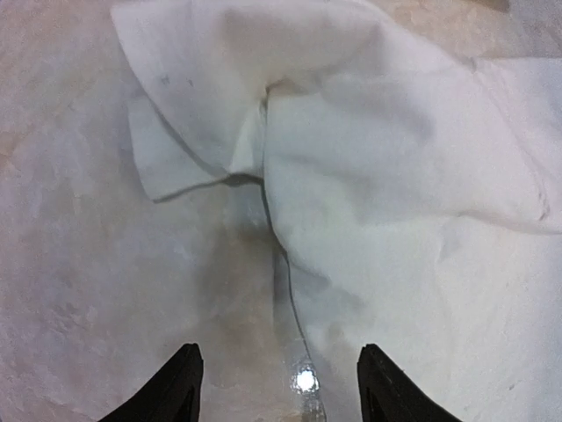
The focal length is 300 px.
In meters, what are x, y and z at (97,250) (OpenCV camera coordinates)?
(-0.107, 0.026, 0.153)

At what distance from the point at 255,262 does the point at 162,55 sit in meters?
0.11

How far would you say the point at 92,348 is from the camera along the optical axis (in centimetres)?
15.0

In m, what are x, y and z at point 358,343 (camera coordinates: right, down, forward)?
(0.044, 0.076, 0.150)

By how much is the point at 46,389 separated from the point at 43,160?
16.9 cm

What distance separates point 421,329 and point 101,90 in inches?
9.62

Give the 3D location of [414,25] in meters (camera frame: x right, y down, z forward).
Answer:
(0.091, -0.122, 0.161)

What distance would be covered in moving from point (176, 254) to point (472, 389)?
213 millimetres

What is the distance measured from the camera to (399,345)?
0.494 ft

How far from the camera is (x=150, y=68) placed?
9.1 cm

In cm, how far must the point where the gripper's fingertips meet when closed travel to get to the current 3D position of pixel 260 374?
7.2

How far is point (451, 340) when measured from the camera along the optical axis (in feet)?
0.49

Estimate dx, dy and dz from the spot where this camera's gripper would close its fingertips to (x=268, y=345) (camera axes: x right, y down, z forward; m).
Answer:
(-0.006, 0.023, 0.058)

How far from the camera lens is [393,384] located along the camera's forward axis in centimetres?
6.5

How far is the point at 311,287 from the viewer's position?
150 mm

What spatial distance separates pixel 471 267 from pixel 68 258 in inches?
9.76

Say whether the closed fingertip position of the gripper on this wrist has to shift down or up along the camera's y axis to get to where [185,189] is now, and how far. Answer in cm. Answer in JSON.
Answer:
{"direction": "up", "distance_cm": 6.2}

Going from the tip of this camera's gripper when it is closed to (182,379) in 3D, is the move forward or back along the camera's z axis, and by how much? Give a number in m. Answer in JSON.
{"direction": "back", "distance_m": 0.020}

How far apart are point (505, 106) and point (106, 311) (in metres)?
0.29

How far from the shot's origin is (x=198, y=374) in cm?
9.0

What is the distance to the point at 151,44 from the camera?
8.7cm

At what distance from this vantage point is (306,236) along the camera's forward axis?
0.14 meters
